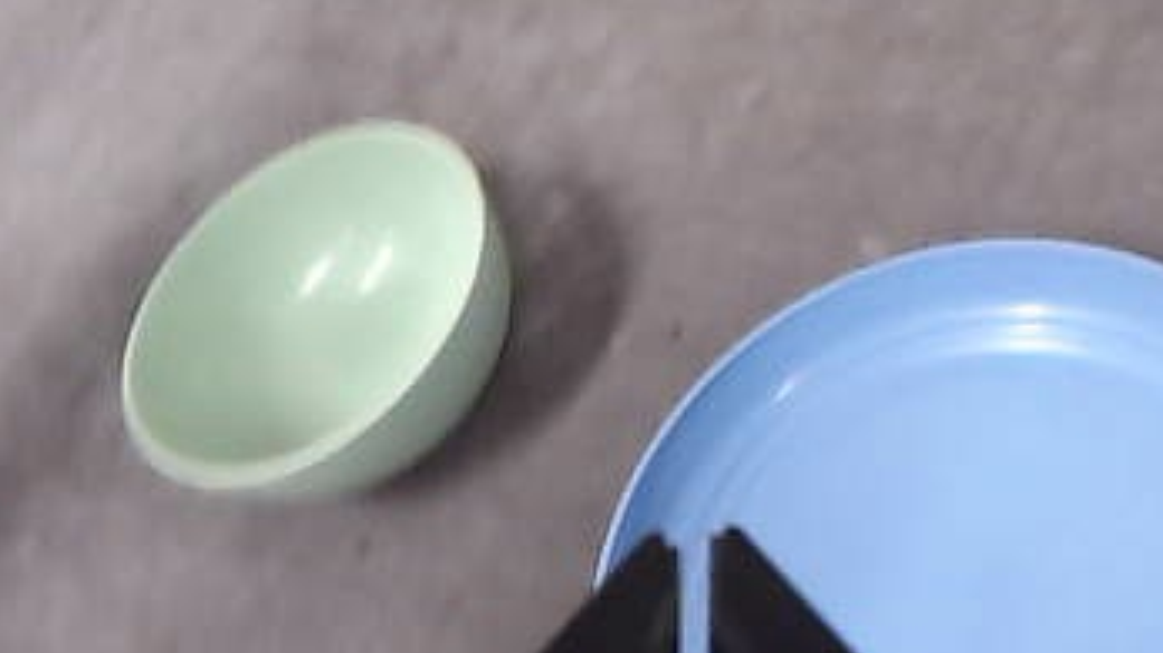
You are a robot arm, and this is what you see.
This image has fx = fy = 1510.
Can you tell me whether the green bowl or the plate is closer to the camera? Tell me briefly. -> The plate.
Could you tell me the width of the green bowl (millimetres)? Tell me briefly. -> It's about 133 millimeters across.
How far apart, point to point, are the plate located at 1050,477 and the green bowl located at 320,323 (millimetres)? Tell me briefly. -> Just about 277 millimeters.
